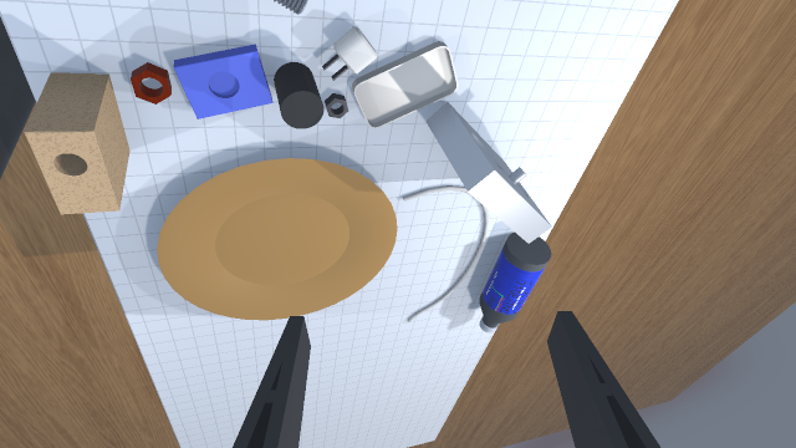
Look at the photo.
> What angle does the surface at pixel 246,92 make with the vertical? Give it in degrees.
90 degrees
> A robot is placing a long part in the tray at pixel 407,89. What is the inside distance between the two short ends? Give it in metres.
0.093 m
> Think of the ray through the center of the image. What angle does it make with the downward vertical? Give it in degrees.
49 degrees
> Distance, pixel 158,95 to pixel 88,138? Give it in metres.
0.078 m
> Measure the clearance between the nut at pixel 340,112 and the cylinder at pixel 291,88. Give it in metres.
0.016 m
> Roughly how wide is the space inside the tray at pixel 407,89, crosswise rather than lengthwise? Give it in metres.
0.051 m
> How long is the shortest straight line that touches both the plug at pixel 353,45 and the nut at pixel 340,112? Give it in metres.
0.020 m
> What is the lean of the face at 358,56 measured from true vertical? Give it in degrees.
90 degrees
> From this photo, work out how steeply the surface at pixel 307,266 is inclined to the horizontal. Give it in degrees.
0 degrees
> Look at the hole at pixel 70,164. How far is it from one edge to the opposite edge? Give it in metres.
0.019 m
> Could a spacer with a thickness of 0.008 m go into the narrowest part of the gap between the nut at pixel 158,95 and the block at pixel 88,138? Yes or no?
yes
